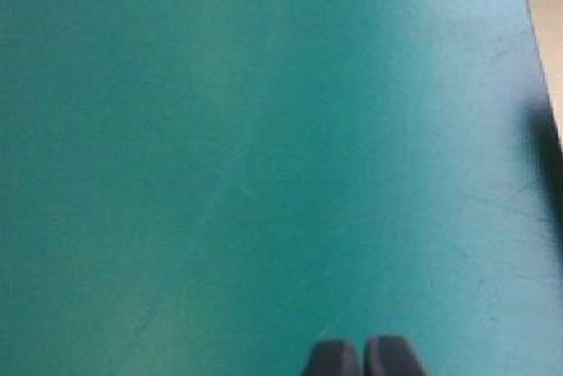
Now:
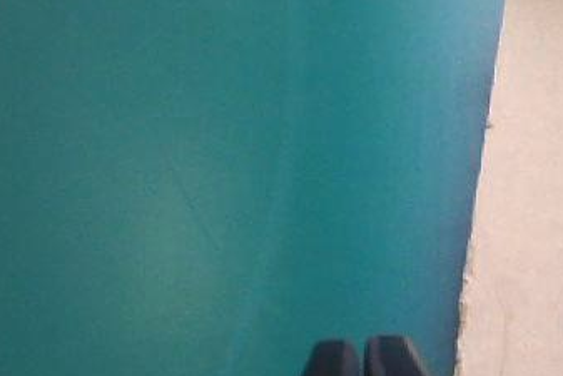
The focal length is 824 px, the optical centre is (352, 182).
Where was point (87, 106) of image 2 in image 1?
[80, 41]
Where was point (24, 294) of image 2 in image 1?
[4, 179]
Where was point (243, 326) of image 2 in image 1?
[213, 201]
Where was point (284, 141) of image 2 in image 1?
[263, 65]
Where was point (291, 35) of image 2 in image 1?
out of view
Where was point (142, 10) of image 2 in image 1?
out of view
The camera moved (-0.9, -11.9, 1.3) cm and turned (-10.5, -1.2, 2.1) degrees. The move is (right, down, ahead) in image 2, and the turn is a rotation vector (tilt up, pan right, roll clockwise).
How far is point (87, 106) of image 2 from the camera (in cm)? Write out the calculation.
In image 1: (80, 41)
Lens distortion: small
Corrected for the turn = (80, 41) rotated by (10.5, 1.2, -2.1) degrees = (78, -109)
Parallax in y = -109 - 106 = -215 px
Pixels from centre = -109 - 182 = -291 px
Depth = (focal length · move down - pixels from centre · move ahead) / parallax = (824 · (-11.9) - (-291) · 1.3) / (-215) = (-9805.6 - (-378.3)) / (-215) = -9427.3 / (-215) = 43.8 cm
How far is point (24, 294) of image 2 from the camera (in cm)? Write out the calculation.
In image 1: (4, 179)
Lens distortion: small
Corrected for the turn = (4, 179) rotated by (10.5, 1.2, -2.1) degrees = (16, 40)
Parallax in y = 40 - 294 = -254 px
Pixels from centre = 40 - 182 = -142 px
Depth = (focal length · move down - pixels from centre · move ahead) / parallax = (824 · (-11.9) - (-142) · 1.3) / (-254) = (-9805.6 - (-184.6)) / (-254) = -9621 / (-254) = 37.9 cm
